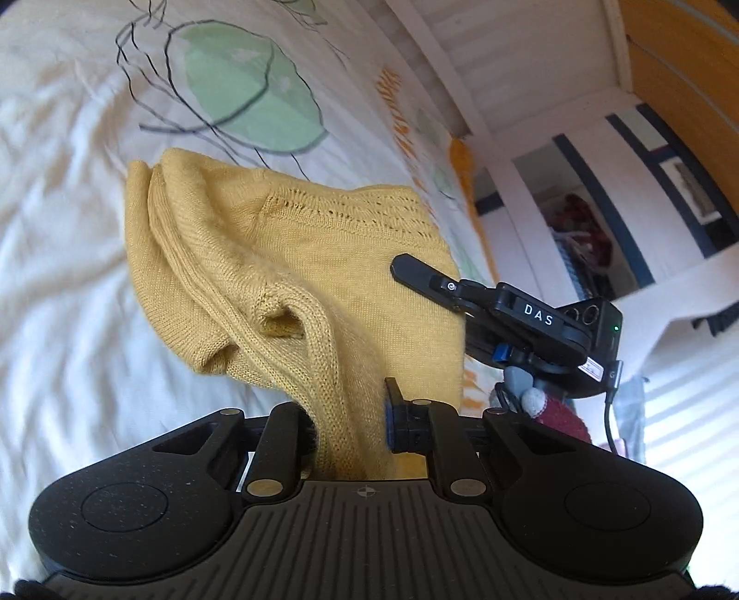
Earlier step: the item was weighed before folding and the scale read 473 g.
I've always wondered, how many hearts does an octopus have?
An octopus has three hearts.
camera to the spot at pixel (401, 423) distance pls
[cm] Roughly is fine. Don't use digits.
ten centimetres
How distant is the spot seen at (600, 194) from the spot at pixel (316, 108) in cm? Roughly is fine. Don't use digits.
one hundred four centimetres
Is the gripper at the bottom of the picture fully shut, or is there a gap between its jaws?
It is partly open, with fabric filling the gap between its jaws.
Which sits further from the lens, the spot at pixel (372, 137) or the spot seen at (600, 194)?
the spot seen at (600, 194)
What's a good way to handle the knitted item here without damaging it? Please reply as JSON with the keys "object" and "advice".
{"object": "yellow knitted item", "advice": "Grip it gently, support its weight and avoid pulling hard so the knit does not stretch or snag."}
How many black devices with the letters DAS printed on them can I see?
There is one black device with DAS printed on it.
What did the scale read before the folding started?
The scale read 473 g.
